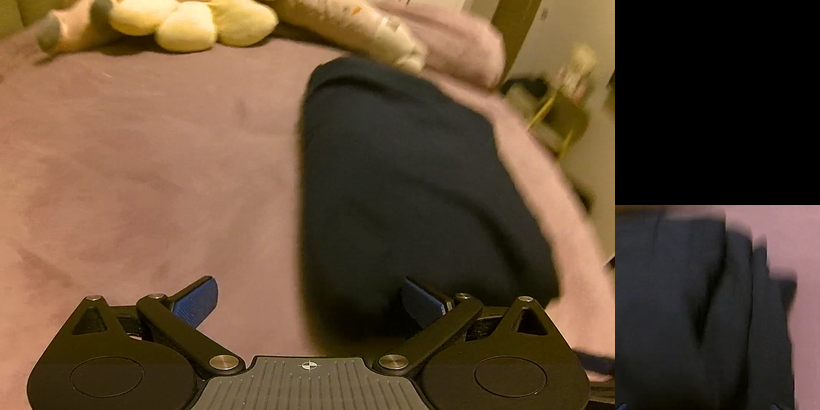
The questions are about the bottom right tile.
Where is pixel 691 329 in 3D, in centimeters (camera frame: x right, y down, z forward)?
(-1.6, 1.4, 16.4)

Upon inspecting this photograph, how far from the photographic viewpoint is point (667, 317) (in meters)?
0.166

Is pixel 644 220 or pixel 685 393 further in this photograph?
pixel 644 220

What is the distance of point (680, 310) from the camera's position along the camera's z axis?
17.1 centimetres

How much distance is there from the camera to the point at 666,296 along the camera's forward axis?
0.599ft

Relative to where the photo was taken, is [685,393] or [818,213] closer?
[685,393]

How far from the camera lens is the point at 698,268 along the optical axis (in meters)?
0.229

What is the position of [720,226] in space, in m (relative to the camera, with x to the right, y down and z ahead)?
(0.005, -0.097, 0.310)

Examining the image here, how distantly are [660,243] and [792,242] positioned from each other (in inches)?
10.65

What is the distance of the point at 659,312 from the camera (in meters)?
0.170

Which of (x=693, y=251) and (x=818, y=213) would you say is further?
(x=818, y=213)

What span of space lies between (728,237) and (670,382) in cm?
21.0

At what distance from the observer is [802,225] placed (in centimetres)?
51.1

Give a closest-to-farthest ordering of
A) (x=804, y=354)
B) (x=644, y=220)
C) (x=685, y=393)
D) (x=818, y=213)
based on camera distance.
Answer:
1. (x=685, y=393)
2. (x=804, y=354)
3. (x=644, y=220)
4. (x=818, y=213)

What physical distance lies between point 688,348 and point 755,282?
4.91 inches

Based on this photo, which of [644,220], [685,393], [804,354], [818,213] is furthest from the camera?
[818,213]

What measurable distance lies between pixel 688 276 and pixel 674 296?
3.4 centimetres

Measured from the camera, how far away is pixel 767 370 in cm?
18.6

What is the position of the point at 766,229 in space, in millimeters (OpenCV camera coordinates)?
(98, -157, 512)

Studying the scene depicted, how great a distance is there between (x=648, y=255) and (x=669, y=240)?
1.37 inches

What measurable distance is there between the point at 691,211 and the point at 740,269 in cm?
49.2

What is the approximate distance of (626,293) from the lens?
0.194 metres

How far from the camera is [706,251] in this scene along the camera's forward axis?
259 mm
